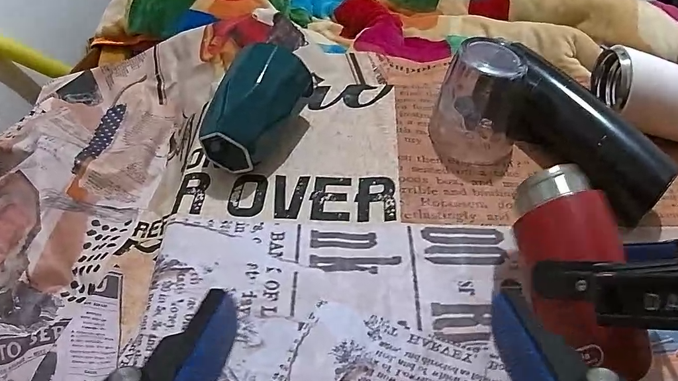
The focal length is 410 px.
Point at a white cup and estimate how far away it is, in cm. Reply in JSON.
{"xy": [655, 94], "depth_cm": 31.2}
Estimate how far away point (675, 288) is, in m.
0.103
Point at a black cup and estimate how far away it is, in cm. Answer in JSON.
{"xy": [594, 132], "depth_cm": 28.0}
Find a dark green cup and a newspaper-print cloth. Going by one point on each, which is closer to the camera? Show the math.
Dark green cup: pixel (259, 113), depth: about 27.8 cm
Newspaper-print cloth: pixel (297, 267), depth: about 25.3 cm
Depths: 25.3 < 27.8
Closer to the camera: newspaper-print cloth
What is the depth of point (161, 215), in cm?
40.1
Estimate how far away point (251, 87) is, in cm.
27.7
